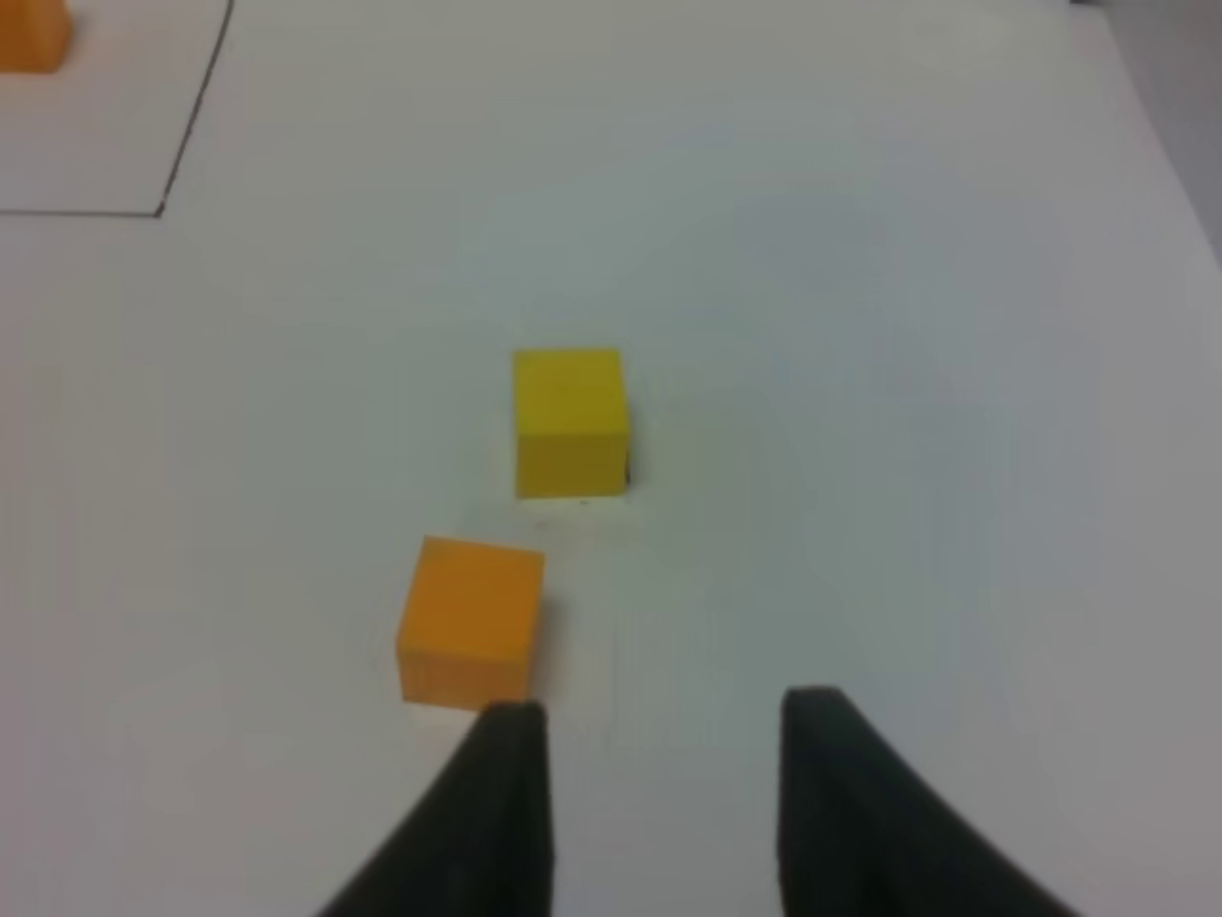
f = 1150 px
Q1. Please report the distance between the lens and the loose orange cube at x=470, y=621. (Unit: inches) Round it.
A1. Approximately 14 inches.

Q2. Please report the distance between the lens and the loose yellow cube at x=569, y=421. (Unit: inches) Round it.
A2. Approximately 16 inches.

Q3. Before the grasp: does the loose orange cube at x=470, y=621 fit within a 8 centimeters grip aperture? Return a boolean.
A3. True

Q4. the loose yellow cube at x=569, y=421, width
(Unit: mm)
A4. Approximately 40 millimeters.

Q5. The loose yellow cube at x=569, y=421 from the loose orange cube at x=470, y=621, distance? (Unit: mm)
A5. Approximately 85 millimeters.

